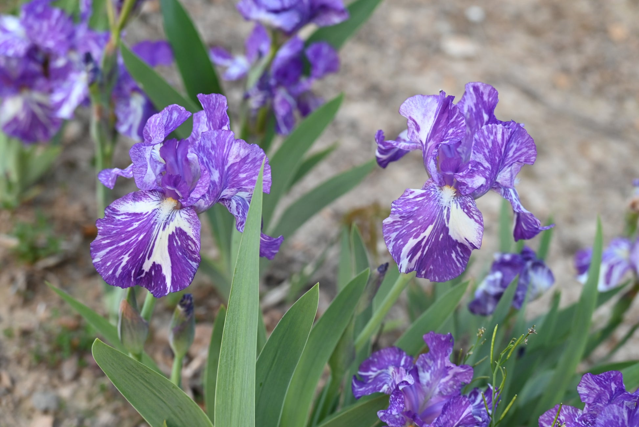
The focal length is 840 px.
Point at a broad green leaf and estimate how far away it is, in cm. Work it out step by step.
Position in the image: (575, 334)
Edges: (535, 418), (600, 221)
Span in the image = √((600 − 535)² + (418 − 221)²) = 207 px
Real span ≈ 13.5 cm
Depth = focal length × real span ÷ span in the image = 840 × 13.5 ÷ 207 = 54.8 cm
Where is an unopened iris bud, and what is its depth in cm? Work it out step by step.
Position in the image: (131, 325)
Edges: (127, 289), (137, 357)
Span in the image = √((137 − 127)² + (357 − 289)²) = 69 px
Real span ≈ 4.0 cm
Depth = focal length × real span ÷ span in the image = 840 × 4.0 ÷ 69 = 48.7 cm
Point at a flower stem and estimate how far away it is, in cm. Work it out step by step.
Position in the image: (383, 309)
Edges: (355, 349), (413, 272)
Span in the image = √((413 − 355)² + (349 − 272)²) = 96 px
Real span ≈ 5.8 cm
Depth = focal length × real span ÷ span in the image = 840 × 5.8 ÷ 96 = 50.8 cm
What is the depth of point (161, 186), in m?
0.453
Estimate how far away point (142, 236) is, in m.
0.441
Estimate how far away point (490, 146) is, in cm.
44.4
